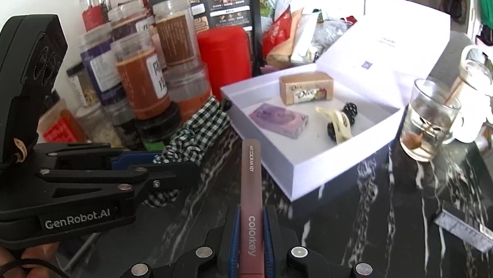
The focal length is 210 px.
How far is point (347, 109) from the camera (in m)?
0.329
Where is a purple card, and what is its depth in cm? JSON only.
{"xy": [285, 122], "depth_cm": 33.0}
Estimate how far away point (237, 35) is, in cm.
32.5
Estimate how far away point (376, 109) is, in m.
0.318
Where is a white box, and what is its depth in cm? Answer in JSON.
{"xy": [361, 85], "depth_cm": 32.8}
